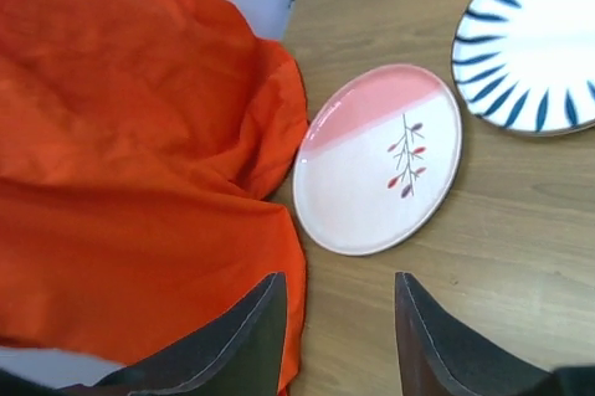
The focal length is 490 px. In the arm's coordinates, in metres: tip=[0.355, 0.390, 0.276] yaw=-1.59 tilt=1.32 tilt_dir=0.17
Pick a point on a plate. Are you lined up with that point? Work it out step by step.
Plate: at (583, 22)
Going straight down, the gripper lands at: (578, 360)
Gap right in the image ≈ 0.057 m
Gap up in the image ≈ 0.275 m
Image right, in the arm's axes = (cos(yaw), sin(yaw)) = (cos(-1.59), sin(-1.59)) = (-0.019, -1.000)
Image up, in the arm's axes = (-sin(yaw), cos(yaw)) = (1.000, -0.019)
Move = gap right × image right + gap up × image up = 0.057 × (-0.019, -1.000) + 0.275 × (1.000, -0.019) = (0.274, -0.062) m
Goal = tip + move = (0.355, 0.390) + (0.274, -0.062) = (0.629, 0.328) m
Length of the move = √(0.274² + (-0.062)²) = 0.281 m
Lined up (within 0.02 m)? 0.281 ≥ 0.02, so no
